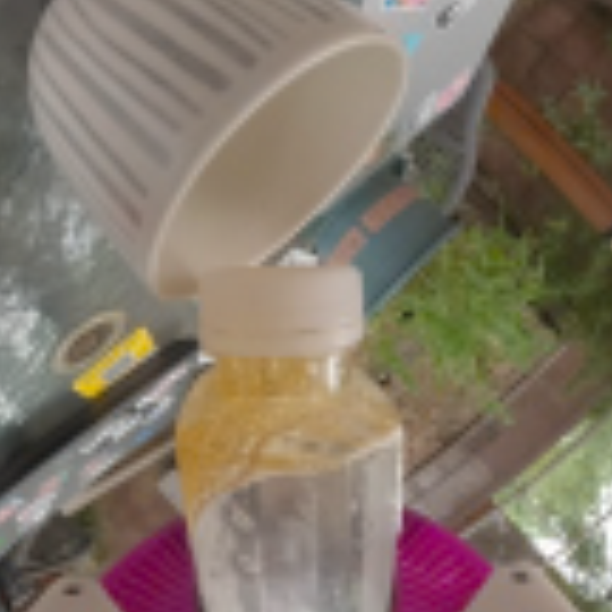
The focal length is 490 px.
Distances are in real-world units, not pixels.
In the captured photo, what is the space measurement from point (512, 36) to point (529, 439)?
3.059m

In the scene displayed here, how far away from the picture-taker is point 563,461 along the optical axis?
10.405 feet

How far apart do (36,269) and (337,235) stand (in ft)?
1.106

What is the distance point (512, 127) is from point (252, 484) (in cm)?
256.4

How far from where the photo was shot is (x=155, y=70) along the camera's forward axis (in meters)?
0.099

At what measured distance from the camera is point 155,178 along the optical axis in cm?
10.1

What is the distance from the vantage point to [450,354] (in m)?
3.085

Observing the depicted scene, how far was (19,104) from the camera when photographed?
0.443ft

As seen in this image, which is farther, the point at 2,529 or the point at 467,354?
the point at 467,354

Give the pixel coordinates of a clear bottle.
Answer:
(297, 586)

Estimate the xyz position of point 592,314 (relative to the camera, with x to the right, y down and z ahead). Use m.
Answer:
(1.554, 0.044, 2.368)

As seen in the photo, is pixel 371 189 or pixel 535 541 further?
pixel 535 541

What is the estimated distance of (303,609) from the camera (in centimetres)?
9.8

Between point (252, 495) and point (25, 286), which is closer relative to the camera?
point (252, 495)

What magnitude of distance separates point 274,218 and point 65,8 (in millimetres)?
103

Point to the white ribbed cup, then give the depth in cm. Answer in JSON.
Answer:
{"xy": [212, 104], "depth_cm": 9.5}

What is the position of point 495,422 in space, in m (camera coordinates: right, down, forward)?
(1.368, 0.833, 3.319)

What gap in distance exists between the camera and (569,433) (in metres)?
3.153

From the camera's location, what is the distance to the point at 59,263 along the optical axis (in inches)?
9.07
